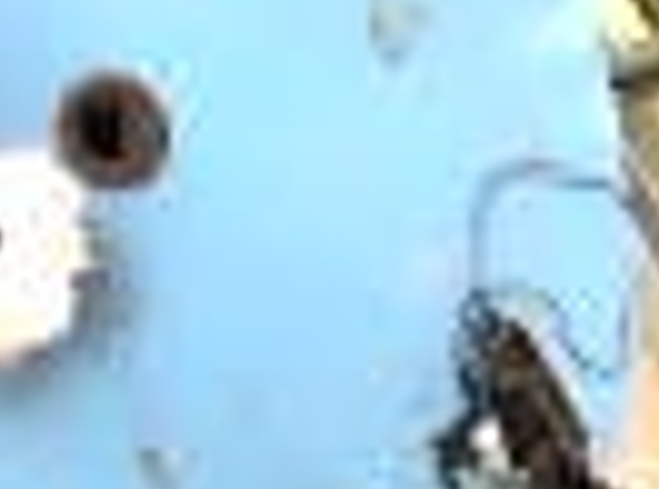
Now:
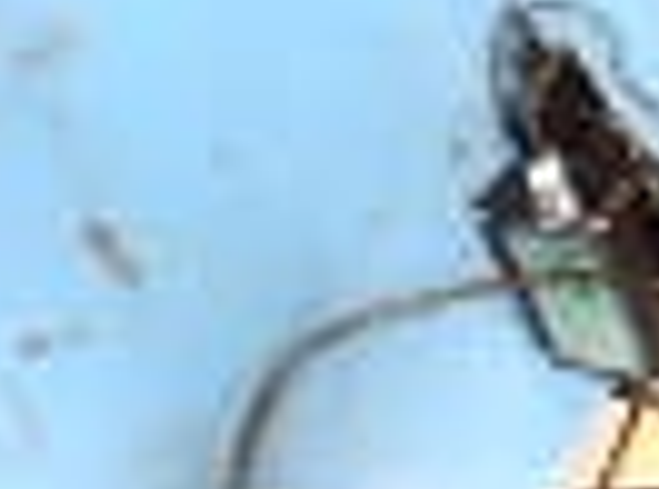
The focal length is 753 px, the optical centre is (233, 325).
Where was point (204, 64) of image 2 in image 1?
[240, 330]
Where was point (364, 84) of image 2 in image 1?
[358, 349]
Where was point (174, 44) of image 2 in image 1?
[219, 313]
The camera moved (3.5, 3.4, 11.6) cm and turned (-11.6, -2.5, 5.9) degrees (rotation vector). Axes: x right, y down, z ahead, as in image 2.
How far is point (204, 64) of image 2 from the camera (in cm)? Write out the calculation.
Match in image 1: (240, 330)
Lens distortion: too large to triangulate
Estimated depth ≈ 36.7 cm
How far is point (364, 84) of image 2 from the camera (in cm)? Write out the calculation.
Match in image 1: (358, 349)
Lens distortion: too large to triangulate
Estimated depth ≈ 40.6 cm
